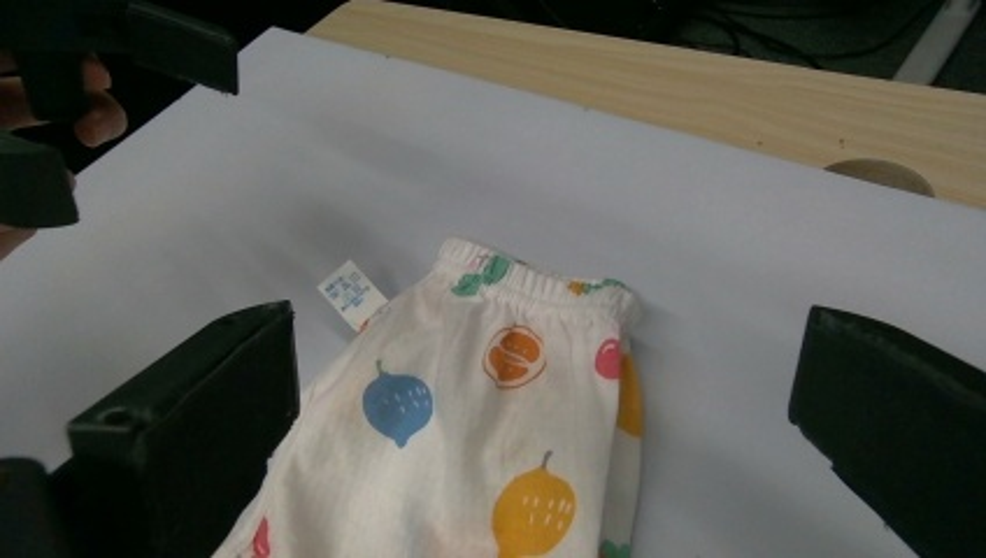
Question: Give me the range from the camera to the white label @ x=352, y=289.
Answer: 24.4 centimetres

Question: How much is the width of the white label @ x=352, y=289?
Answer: 2.7 centimetres

